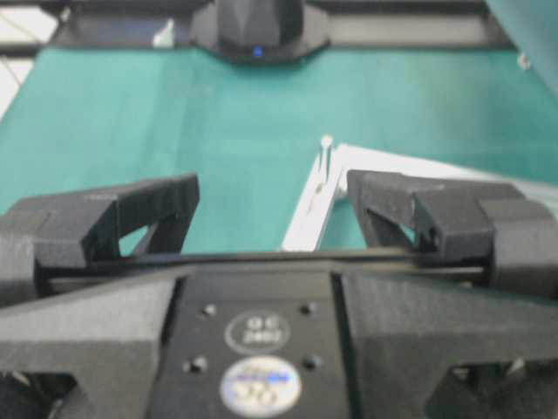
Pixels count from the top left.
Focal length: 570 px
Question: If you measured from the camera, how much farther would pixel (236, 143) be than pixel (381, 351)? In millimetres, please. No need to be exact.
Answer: 452 millimetres.

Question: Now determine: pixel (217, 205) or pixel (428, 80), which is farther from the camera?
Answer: Pixel (428, 80).

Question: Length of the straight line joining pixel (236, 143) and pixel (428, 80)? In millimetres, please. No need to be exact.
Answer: 232 millimetres.

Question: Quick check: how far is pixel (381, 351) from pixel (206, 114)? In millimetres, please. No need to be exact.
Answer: 502 millimetres.

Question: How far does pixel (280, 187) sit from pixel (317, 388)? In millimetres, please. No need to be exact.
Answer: 424 millimetres.

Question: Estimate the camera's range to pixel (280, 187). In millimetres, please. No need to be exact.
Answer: 499 millimetres.

